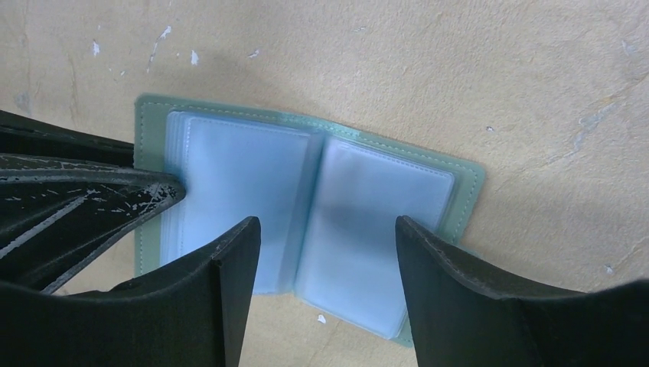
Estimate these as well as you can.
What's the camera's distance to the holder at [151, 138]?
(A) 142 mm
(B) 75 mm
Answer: A
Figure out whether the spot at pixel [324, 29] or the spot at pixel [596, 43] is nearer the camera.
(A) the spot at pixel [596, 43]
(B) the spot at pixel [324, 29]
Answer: A
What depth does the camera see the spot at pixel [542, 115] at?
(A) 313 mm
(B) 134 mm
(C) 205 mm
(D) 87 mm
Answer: B
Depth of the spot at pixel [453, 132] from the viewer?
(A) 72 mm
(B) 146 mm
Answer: B
